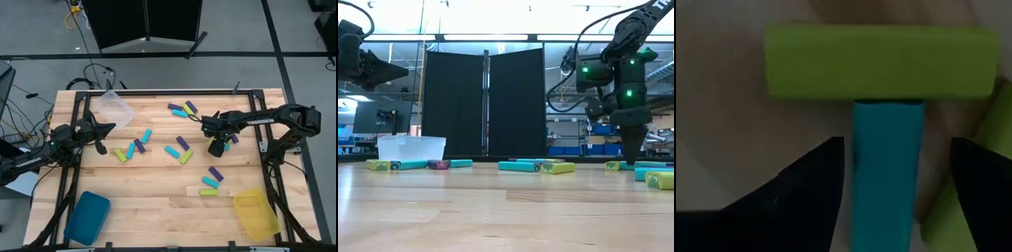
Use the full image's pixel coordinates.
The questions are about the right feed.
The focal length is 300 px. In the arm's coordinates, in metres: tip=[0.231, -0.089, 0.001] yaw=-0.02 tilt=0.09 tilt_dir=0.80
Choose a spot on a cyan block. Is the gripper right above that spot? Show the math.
Cyan block: pixel (887, 172)
Where the gripper would land: (898, 150)
Error right in the image: about -0.004 m
Error up in the image: about -0.008 m
Image right, in the arm's axes = (cos(yaw), sin(yaw)) = (cos(-0.02), sin(-0.02)) = (1.000, -0.020)
Image up, in the arm's axes = (-sin(yaw), cos(yaw)) = (0.020, 1.000)
Move = error right * image right + error up * image up = -0.004 * (1.000, -0.020) + (-0.008) * (0.020, 1.000) = (-0.004, -0.008) m
Goal = tip + move = (0.231, -0.089) + (-0.004, -0.008) = (0.227, -0.097) m
Distance to move = sqrt((-0.004)^2 + (-0.008)^2) = 0.009 m
Lined up (within 0.02 m)? 0.009 < 0.02, so yes
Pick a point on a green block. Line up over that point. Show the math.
Green block: pixel (881, 62)
Where the gripper would land: (898, 150)
Error right in the image: about -0.007 m
Error up in the image: about 0.033 m
Image right, in the arm's axes = (cos(yaw), sin(yaw)) = (cos(-0.02), sin(-0.02)) = (1.000, -0.020)
Image up, in the arm's axes = (-sin(yaw), cos(yaw)) = (0.020, 1.000)
Move = error right * image right + error up * image up = -0.007 * (1.000, -0.020) + 0.033 * (0.020, 1.000) = (-0.006, 0.033) m
Goal = tip + move = (0.231, -0.089) + (-0.006, 0.033) = (0.225, -0.056) m
Distance to move = sqrt((-0.006)^2 + 0.033^2) = 0.034 m
Lined up to begin with (within 0.02 m)? 0.034 >= 0.02, so no
